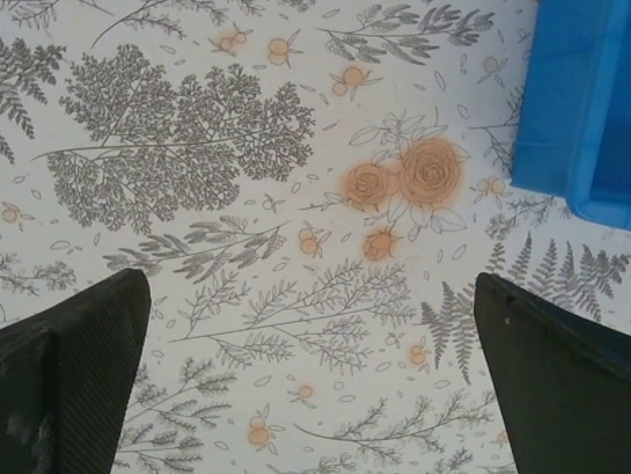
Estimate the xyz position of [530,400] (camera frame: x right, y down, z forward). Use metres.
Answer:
(0.047, 0.036, 0.118)

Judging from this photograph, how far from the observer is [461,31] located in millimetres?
325

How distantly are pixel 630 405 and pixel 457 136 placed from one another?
0.895ft

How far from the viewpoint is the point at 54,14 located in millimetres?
284

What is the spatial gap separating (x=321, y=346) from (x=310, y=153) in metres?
0.12

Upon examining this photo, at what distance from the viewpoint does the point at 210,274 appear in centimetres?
32.8

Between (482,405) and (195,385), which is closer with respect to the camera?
(195,385)

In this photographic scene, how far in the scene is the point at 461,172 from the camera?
34.3 centimetres

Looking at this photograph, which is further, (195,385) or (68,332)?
(195,385)

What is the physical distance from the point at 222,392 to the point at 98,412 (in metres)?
0.24

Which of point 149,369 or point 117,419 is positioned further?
point 149,369

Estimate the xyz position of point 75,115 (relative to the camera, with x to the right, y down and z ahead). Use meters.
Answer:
(-0.137, -0.069, 0.296)

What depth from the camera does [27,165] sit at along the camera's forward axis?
0.30 m

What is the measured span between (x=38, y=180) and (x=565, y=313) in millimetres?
287

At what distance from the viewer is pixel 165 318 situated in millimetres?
328

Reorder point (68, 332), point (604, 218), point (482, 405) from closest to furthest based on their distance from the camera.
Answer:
point (68, 332), point (604, 218), point (482, 405)

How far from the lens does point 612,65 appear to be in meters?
0.26

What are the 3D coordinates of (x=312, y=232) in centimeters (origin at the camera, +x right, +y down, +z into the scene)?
(-0.2, -0.3, 33.4)

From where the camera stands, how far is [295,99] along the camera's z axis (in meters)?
0.32

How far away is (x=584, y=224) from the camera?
366mm

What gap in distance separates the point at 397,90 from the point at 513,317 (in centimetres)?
22.7

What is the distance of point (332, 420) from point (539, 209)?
0.653 feet

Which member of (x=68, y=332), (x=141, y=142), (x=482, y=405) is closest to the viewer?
(x=68, y=332)
